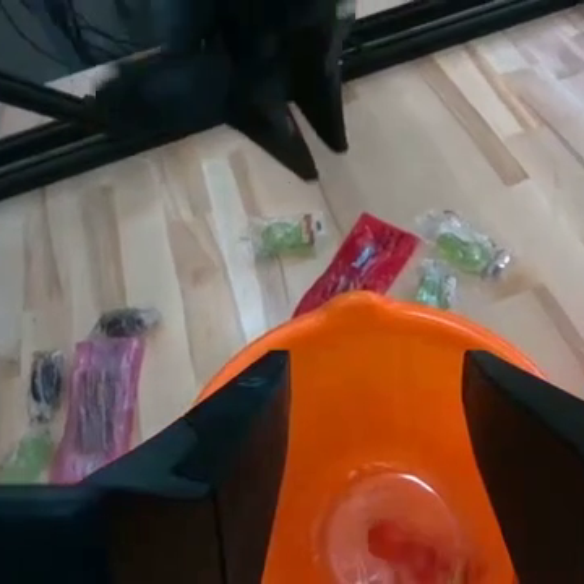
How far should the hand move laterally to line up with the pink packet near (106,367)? Roughly 19 cm left.
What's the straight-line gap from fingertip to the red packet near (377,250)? That's about 32 cm.
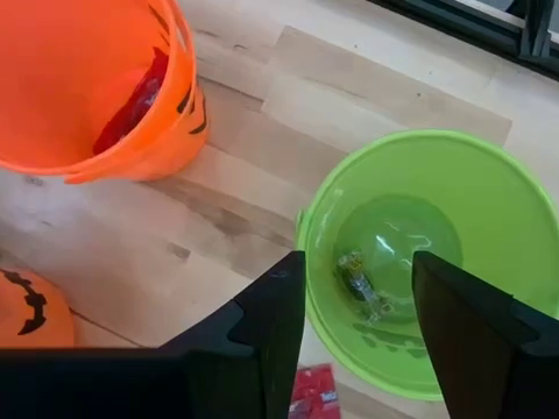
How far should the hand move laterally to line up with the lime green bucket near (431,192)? Roughly 6 cm right.
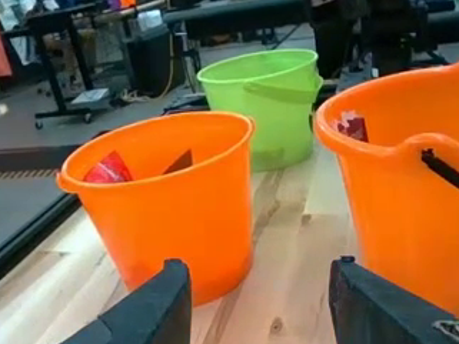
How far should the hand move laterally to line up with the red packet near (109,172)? Roughly 10 cm left.
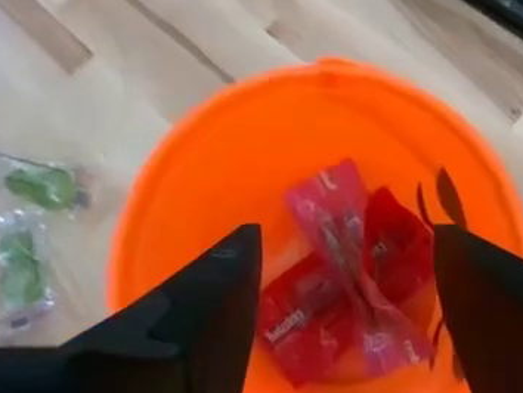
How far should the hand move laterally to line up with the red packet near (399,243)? Roughly 3 cm right.
